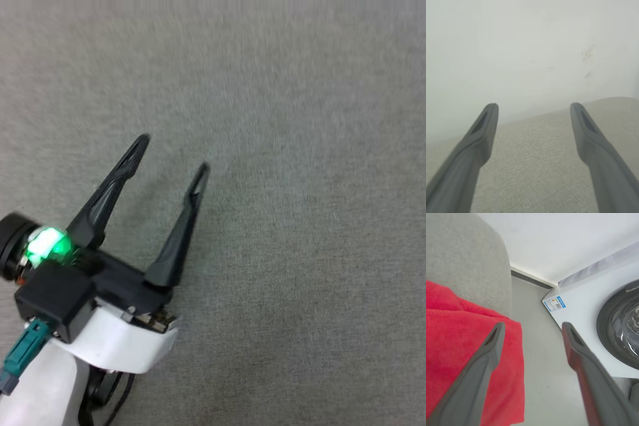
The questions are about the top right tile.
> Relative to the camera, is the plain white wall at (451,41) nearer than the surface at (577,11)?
yes
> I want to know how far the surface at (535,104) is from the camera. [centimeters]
67.6 centimeters
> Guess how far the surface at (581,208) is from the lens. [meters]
0.220 meters
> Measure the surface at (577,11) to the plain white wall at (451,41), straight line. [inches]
16.7 inches
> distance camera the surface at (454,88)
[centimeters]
50.3 centimeters
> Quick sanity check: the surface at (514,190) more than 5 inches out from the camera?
yes
